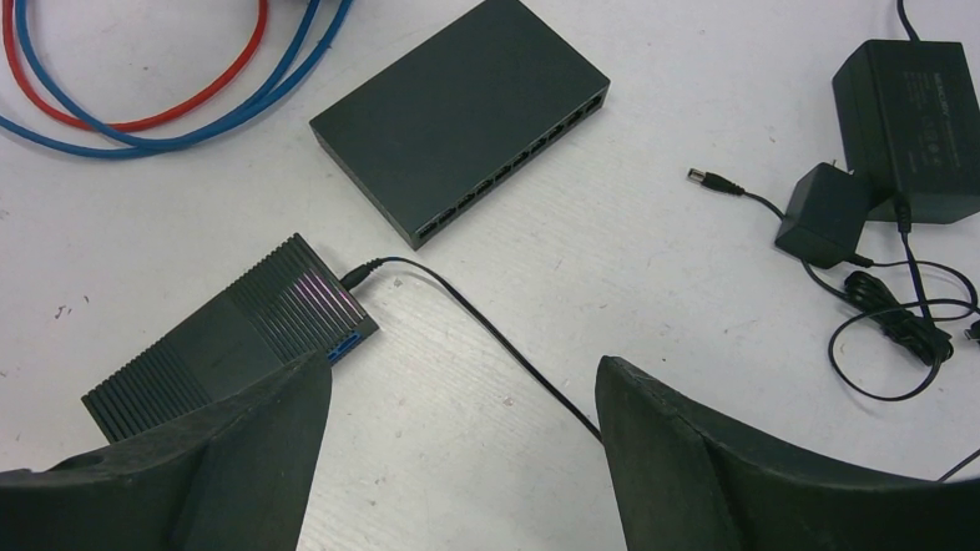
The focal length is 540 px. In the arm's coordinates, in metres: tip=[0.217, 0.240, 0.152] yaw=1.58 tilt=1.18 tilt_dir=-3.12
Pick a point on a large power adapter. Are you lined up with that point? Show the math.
Large power adapter: at (907, 106)
Going straight down, the gripper lands at: (473, 417)
Offset right in the picture ≈ 0.253 m
Offset up in the picture ≈ 0.174 m
Picture right, in the arm's axes = (cos(yaw), sin(yaw)) = (cos(1.58), sin(1.58)) = (-0.009, 1.000)
Picture up, in the arm's axes = (-sin(yaw), cos(yaw)) = (-1.000, -0.009)
Move = offset right × picture right + offset up × picture up = 0.253 × (-0.009, 1.000) + 0.174 × (-1.000, -0.009) = (-0.176, 0.251) m
New position = tip + move = (0.217, 0.240) + (-0.176, 0.251) = (0.041, 0.491) m
Length of the move = √((-0.176)² + 0.251²) = 0.307 m
Lined up (within 0.02 m)? 0.307 ≥ 0.02, so no
